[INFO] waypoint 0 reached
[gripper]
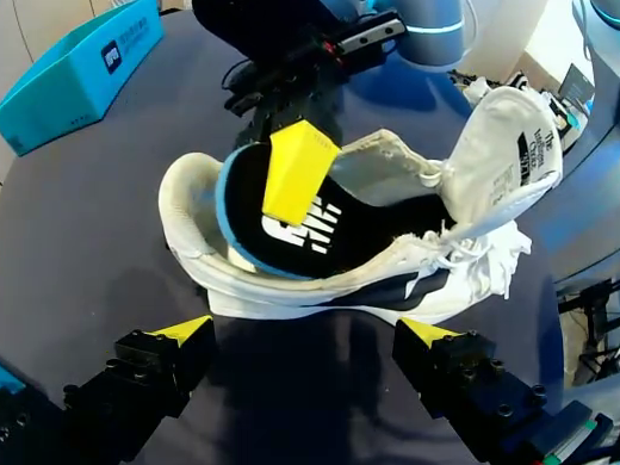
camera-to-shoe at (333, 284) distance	10.9 centimetres.
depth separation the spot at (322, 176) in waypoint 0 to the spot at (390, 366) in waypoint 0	7.7 centimetres.
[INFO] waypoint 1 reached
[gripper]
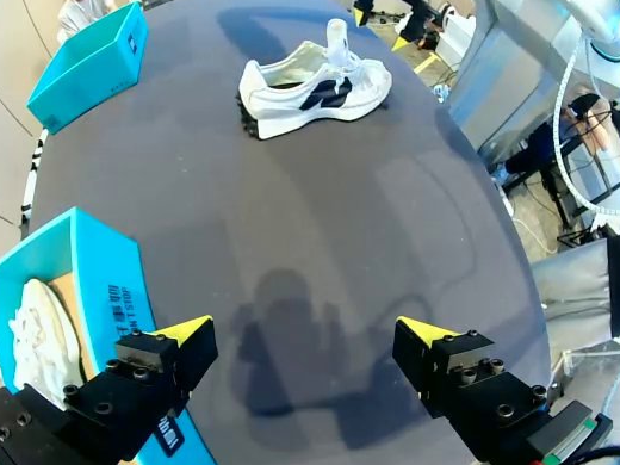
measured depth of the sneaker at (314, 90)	33.1 centimetres.
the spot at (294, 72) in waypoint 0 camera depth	11.9 centimetres.
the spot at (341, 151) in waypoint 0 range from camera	13.0 centimetres.
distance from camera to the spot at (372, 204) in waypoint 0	15.3 centimetres.
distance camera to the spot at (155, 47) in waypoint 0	38.4 centimetres.
